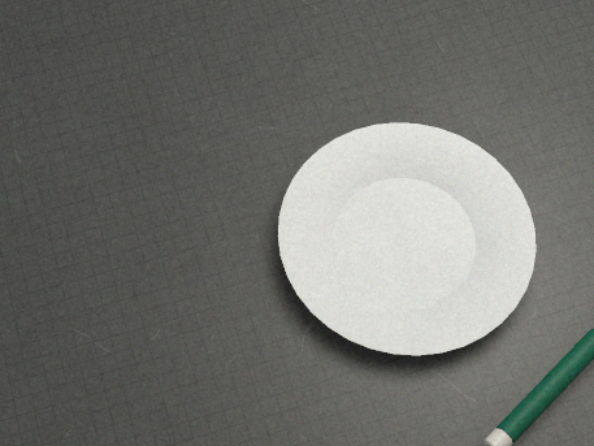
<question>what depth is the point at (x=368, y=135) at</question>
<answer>The point at (x=368, y=135) sits about 26.4 in away.</answer>
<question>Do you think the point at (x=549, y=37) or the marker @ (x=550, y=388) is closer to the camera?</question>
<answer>I'd say the marker @ (x=550, y=388).</answer>
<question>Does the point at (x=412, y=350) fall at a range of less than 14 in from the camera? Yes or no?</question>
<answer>No</answer>
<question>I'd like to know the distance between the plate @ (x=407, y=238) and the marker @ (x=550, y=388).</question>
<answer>~4.7 in</answer>
